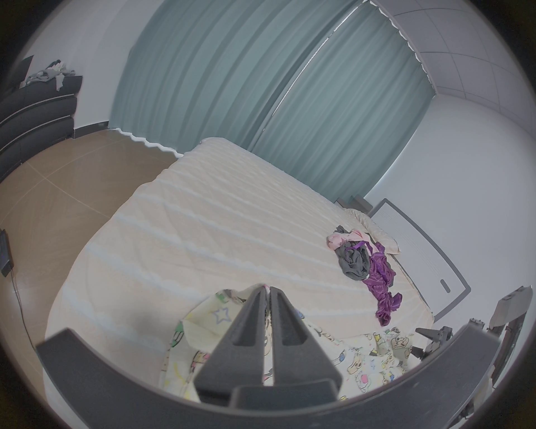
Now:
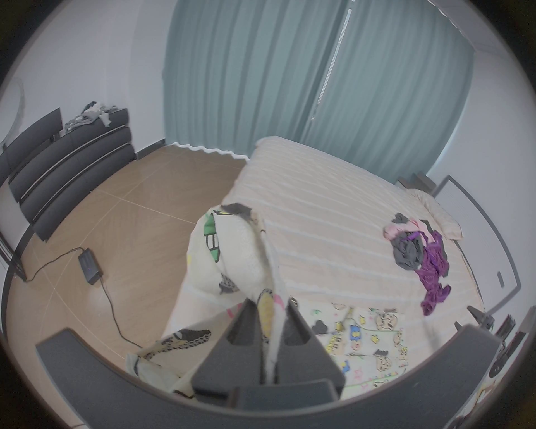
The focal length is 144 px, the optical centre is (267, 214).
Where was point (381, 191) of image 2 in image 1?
[322, 205]
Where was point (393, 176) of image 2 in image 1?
[333, 196]
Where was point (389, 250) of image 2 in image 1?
[335, 260]
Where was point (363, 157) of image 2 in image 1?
[307, 175]
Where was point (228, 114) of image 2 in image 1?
[180, 108]
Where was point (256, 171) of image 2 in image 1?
[192, 160]
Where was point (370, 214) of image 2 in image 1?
[313, 223]
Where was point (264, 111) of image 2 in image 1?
[217, 112]
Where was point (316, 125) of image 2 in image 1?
[266, 137]
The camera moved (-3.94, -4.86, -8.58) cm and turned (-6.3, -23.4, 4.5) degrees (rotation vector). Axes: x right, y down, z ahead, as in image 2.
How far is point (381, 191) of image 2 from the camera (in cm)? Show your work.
In image 1: (322, 205)
Lens distortion: too large to triangulate
Estimated depth: about 84.7 cm
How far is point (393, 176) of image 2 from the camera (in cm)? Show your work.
In image 1: (333, 196)
Lens distortion: too large to triangulate
Estimated depth: about 142.3 cm
